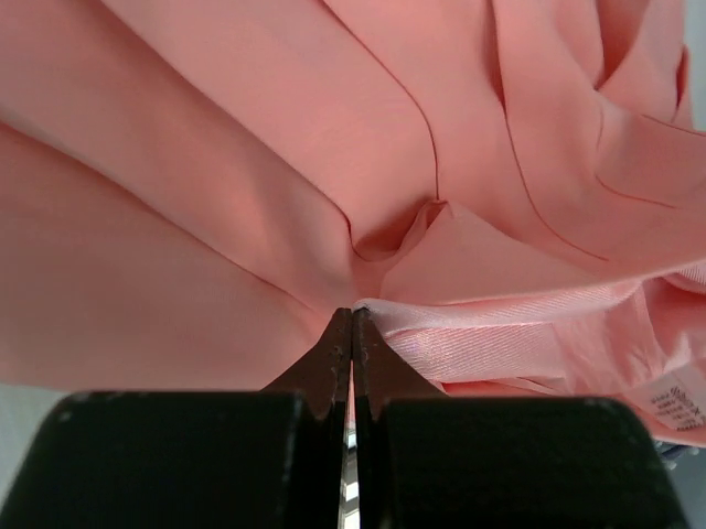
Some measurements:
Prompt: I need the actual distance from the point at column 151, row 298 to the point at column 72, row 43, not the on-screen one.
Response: 0.09 meters

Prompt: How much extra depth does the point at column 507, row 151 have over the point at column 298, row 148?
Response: 0.06 meters

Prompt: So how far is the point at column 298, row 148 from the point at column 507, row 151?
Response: 0.12 meters

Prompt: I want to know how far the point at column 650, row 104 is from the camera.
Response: 0.26 meters

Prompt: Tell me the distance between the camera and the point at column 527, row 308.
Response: 0.16 meters

